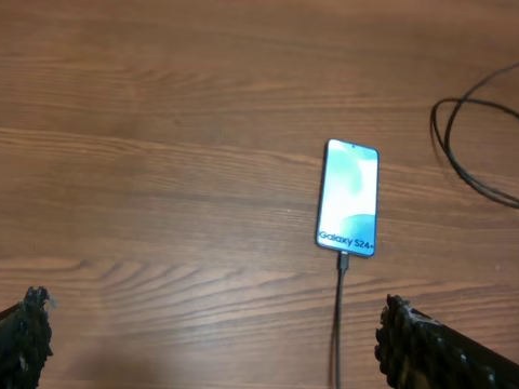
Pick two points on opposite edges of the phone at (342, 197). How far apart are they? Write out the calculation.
Actual size ~ 7.4 cm
Edge pixels: (321, 195), (376, 201)
Size in the image = sqrt((376 - 321)**2 + (201 - 195)**2) = 55 px
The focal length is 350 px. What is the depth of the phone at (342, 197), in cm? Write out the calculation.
Depth = focal length * actual size / size in the image = 350 * 7.4 / 55 = 47.1 cm
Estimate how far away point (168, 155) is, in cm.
46.1
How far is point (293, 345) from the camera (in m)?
0.392
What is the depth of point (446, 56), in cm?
59.9
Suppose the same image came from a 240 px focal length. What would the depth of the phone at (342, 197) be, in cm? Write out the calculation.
Depth = focal length * actual size / size in the image = 240 * 7.4 / 55 = 32.3 cm
